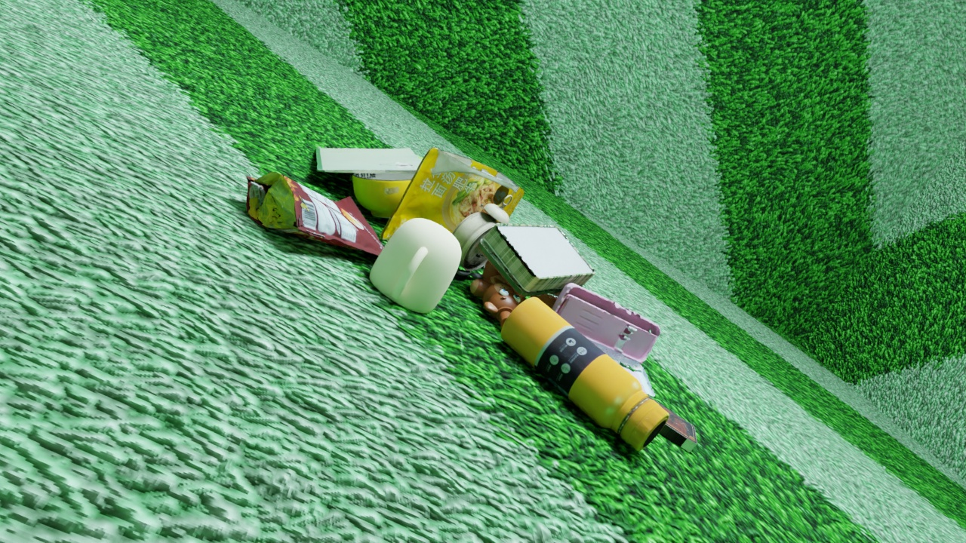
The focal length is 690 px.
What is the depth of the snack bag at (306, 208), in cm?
89.7
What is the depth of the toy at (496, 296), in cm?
102.3
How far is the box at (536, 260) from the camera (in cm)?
108.3
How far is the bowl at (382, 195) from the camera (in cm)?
112.9
